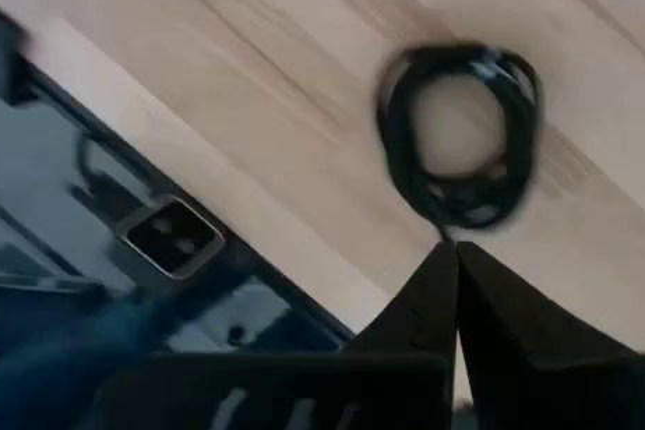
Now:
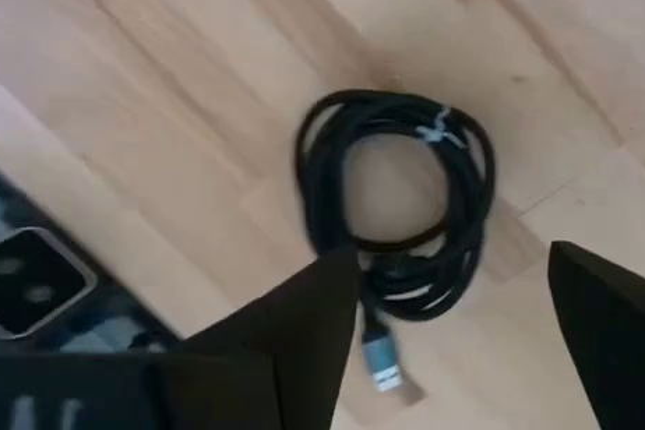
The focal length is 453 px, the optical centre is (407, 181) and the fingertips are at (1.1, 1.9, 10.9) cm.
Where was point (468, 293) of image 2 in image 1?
[529, 209]
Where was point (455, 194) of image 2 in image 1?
[511, 125]
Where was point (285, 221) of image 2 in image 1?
[373, 171]
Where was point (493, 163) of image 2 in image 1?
[539, 93]
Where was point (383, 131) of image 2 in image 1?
[444, 77]
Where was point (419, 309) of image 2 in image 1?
[486, 224]
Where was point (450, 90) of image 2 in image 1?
[497, 35]
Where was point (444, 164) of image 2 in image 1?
[499, 99]
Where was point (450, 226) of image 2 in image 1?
[507, 154]
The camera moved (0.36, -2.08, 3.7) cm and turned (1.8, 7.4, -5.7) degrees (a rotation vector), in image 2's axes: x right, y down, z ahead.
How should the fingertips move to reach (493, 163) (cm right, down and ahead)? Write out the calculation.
Same point in image 1: (539, 93)
Lens distortion: small
Corrected for the turn = (539, 93) rotated by (-1.8, -7.4, 5.7) degrees = (484, 120)
Parallax in y = 120 - 163 = -43 px
Pixels from centre = 120 - 181 = -61 px
Depth = (focal length * move down - pixels from centre * move ahead) / parallax = (453 * (-2.08) - (-61) * 3.7) / (-43) = (-942.24 - (-225.7)) / (-43) = -716.54 / (-43) = 16.7 cm
Right of the camera = (x - centre x) * depth / focal length = (493 - 407) * 16.7 / 453 = 3.2 cm
Down from the camera = (y - centre y) * depth / focal length = (163 - 181) * 16.7 / 453 = -0.7 cm
Offset = (right, down, depth) - fingertips = (3.2, -0.7, 16.7) - (1.1, 1.9, 10.9) = (2.1, -2.6, 5.8) cm
Would the fingertips close on that exact spot? no
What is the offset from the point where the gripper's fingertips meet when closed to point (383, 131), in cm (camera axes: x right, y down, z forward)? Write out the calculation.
Same point in image 1: (444, 77)
Lens distortion: small
Corrected for the turn = (444, 77) rotated by (-1.8, -7.4, 5.7) degrees = (395, 93)
Parallax in y = 93 - 131 = -38 px
Pixels from centre = 93 - 181 = -88 px
Depth = (focal length * move down - pixels from centre * move ahead) / parallax = (453 * (-2.08) - (-88) * 3.7) / (-38) = (-942.24 - (-325.6)) / (-38) = -616.64 / (-38) = 16.2 cm
Right of the camera = (x - centre x) * depth / focal length = (383 - 407) * 16.2 / 453 = -0.9 cm
Down from the camera = (y - centre y) * depth / focal length = (131 - 181) * 16.2 / 453 = -1.8 cm
Offset = (right, down, depth) - fingertips = (-0.9, -1.8, 16.2) - (1.1, 1.9, 10.9) = (-2.0, -3.7, 5.3) cm
Would the fingertips close on that exact spot? no
